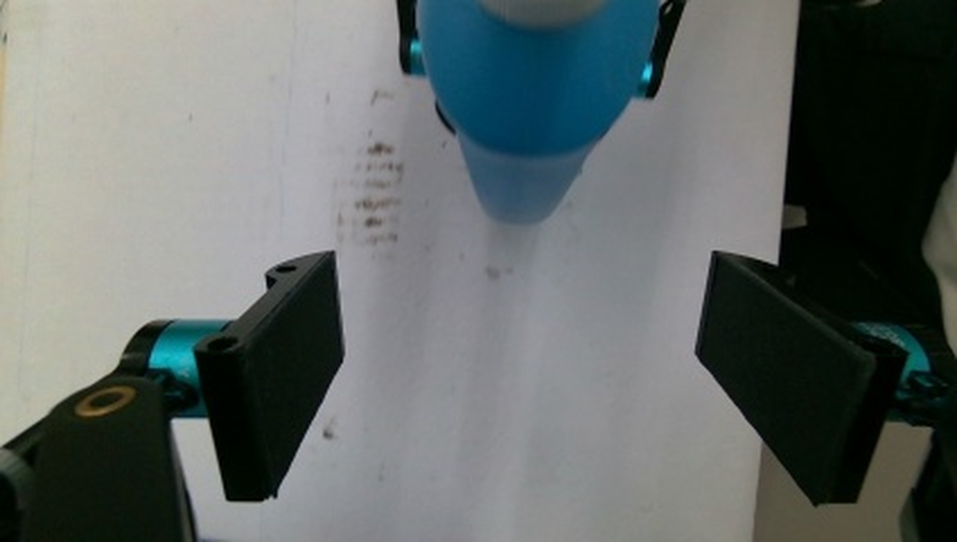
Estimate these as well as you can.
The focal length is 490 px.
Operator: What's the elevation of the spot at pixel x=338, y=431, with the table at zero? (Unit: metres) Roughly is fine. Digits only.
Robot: 0.00
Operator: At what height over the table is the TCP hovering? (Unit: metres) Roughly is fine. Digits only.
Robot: 0.18
